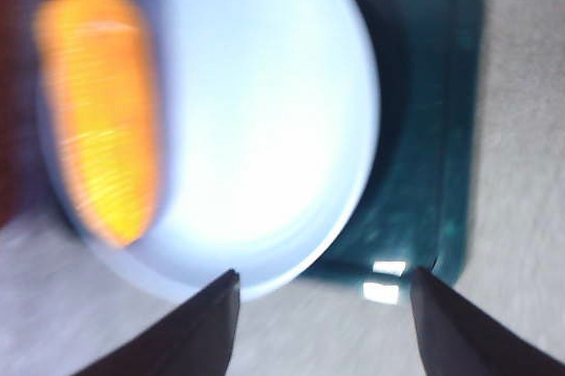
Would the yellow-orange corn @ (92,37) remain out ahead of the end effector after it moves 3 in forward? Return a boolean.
true
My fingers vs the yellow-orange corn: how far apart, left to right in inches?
4.6 in left.
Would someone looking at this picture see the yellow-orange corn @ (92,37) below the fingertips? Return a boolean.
False.
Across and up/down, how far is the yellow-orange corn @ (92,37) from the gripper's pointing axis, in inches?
4.6 in left, 1.9 in up.
